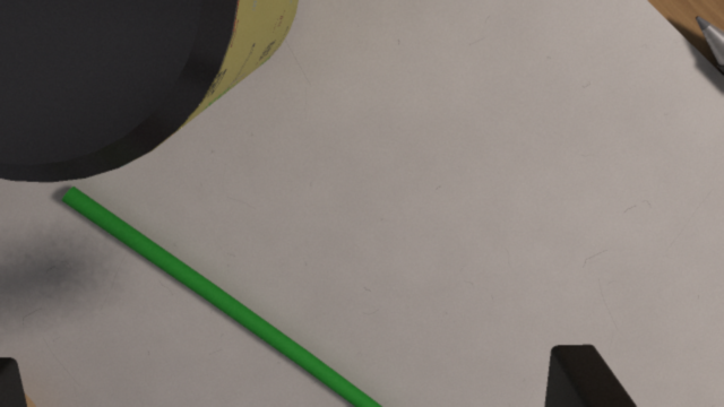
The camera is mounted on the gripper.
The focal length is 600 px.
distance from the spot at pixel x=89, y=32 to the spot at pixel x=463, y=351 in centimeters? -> 19.6 centimetres
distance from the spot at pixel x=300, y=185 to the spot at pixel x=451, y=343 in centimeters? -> 8.9 centimetres
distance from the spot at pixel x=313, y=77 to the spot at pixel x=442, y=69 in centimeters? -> 4.4 centimetres
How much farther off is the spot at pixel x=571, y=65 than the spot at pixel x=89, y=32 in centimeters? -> 12.3 centimetres
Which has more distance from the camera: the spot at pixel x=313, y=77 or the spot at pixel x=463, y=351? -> the spot at pixel x=463, y=351
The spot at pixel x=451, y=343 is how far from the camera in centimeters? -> 24.3 centimetres
